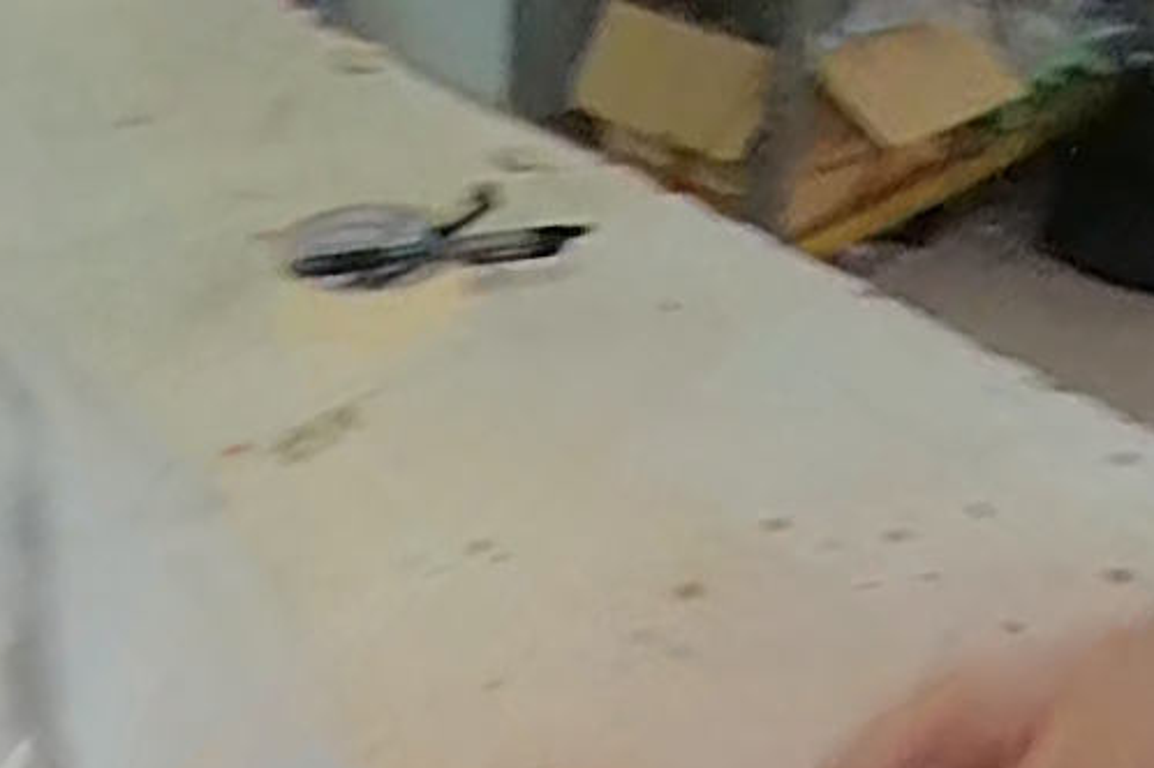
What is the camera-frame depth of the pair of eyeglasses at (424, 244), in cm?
66.1
